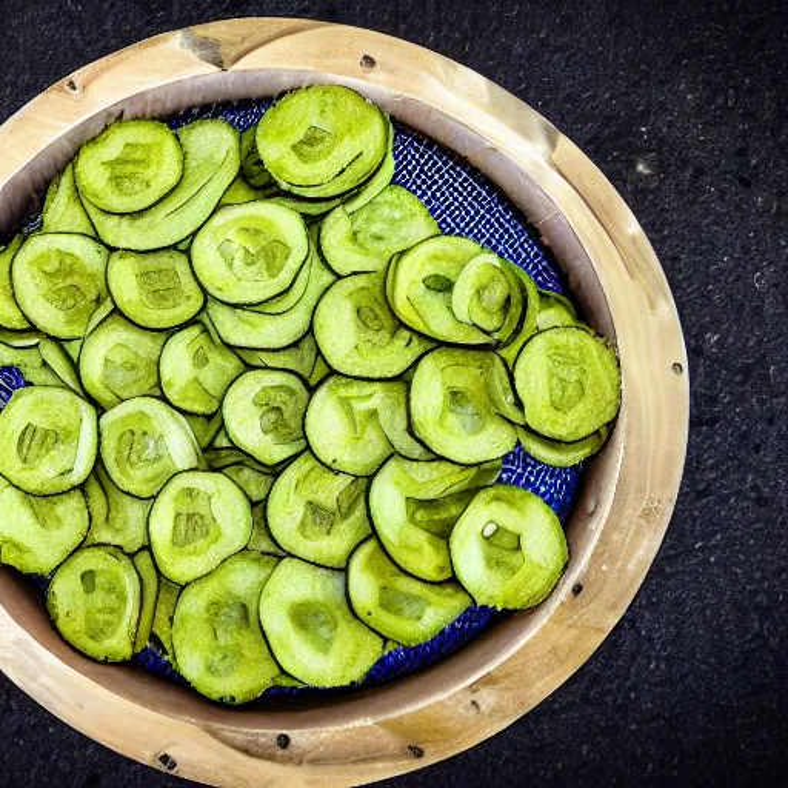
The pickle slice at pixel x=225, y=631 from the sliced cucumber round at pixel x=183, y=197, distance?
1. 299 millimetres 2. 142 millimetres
2
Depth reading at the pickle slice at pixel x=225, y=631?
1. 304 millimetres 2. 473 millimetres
2
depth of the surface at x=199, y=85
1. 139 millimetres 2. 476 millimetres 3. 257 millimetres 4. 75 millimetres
2
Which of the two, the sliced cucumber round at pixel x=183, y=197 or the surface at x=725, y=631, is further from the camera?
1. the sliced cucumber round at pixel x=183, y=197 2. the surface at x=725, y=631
2
